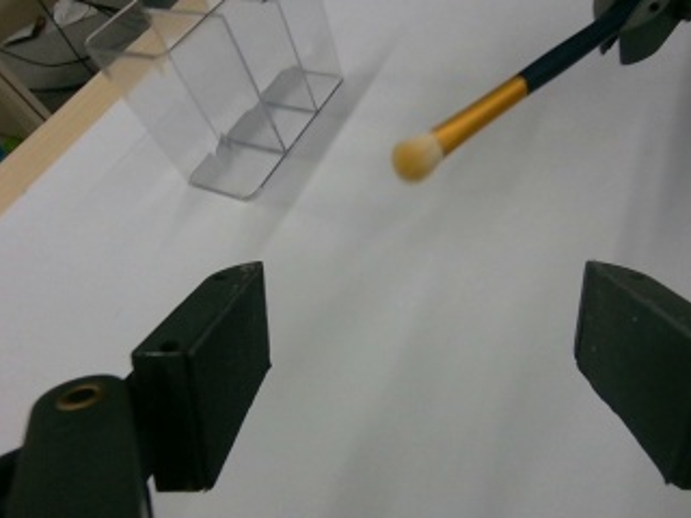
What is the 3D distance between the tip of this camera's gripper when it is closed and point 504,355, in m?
0.11

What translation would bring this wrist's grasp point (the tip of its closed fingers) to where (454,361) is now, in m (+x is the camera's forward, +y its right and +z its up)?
(0.097, 0.030, -0.040)

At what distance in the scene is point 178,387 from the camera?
0.222ft

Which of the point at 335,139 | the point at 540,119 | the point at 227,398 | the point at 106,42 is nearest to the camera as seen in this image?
the point at 227,398

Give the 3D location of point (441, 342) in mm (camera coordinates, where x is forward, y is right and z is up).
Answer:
(215, 45, -39)

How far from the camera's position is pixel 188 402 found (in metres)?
0.07

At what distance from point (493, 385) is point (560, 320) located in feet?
0.14

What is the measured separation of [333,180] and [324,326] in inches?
3.94

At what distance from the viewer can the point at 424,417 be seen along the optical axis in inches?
7.80

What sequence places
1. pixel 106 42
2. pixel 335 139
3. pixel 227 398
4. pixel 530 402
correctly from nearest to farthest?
1. pixel 227 398
2. pixel 530 402
3. pixel 106 42
4. pixel 335 139

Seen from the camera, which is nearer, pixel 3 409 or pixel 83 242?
pixel 3 409

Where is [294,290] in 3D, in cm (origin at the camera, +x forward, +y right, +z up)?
(25.2, -2.6, -1.7)

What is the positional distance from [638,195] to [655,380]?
0.654ft

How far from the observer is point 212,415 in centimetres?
7.2

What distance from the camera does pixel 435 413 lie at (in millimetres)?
198

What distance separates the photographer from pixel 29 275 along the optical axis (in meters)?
0.31

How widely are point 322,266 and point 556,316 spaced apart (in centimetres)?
12.1

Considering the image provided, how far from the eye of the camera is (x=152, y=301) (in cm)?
27.3

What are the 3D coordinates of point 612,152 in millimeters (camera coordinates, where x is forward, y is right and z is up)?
(252, 151, 61)

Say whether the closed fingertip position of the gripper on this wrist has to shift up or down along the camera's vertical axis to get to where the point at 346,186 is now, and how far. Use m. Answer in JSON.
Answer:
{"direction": "up", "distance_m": 0.050}

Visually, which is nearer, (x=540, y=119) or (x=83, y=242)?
(x=540, y=119)

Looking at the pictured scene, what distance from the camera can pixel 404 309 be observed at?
0.23m

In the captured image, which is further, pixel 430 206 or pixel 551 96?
pixel 551 96

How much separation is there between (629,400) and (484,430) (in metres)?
0.12

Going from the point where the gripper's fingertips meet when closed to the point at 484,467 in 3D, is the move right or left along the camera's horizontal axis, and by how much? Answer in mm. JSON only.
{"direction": "right", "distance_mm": 35}

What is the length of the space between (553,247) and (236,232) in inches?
7.09

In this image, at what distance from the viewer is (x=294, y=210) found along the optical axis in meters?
0.28
